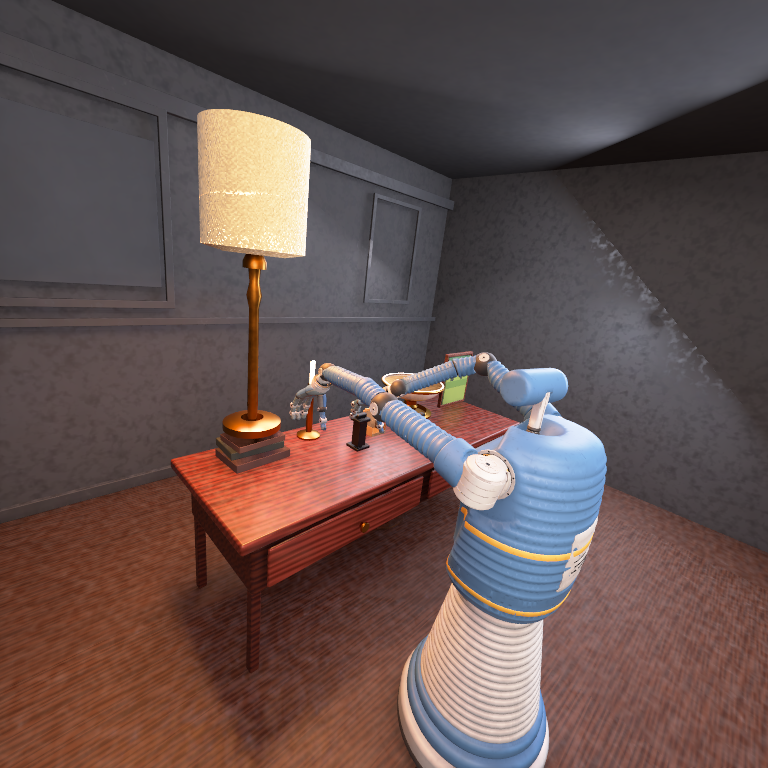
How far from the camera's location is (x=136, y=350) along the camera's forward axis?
8.734 ft

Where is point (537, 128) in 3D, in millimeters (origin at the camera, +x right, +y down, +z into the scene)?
(1137, -1892, 2781)

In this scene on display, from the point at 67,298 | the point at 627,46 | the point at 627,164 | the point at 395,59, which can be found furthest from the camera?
the point at 627,164

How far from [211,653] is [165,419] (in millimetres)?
1794

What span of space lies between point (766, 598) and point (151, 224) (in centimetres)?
473.0

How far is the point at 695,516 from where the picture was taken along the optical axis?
325.4cm

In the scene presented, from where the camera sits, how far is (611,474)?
3.677 meters

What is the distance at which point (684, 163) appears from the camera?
3.013 m

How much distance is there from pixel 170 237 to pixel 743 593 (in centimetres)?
450.8

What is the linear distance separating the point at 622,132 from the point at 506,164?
119.0 cm

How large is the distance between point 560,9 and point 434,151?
2.101m

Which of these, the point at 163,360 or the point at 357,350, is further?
the point at 357,350

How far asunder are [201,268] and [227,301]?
30.8 centimetres

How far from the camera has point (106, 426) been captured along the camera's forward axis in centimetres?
266.4

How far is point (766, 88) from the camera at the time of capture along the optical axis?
6.421 feet

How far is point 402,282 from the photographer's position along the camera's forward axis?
438.2 centimetres

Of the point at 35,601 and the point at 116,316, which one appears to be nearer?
the point at 35,601

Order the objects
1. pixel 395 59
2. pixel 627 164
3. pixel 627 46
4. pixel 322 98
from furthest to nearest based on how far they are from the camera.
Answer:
pixel 627 164, pixel 322 98, pixel 395 59, pixel 627 46

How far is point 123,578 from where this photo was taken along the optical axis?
6.750 feet

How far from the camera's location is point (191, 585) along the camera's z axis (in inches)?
81.29

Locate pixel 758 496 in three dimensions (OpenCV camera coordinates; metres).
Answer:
(2.949, 0.886, 2.957)

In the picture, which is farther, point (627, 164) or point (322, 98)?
point (627, 164)

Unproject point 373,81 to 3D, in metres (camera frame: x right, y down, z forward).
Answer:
(-0.067, -1.916, 2.379)
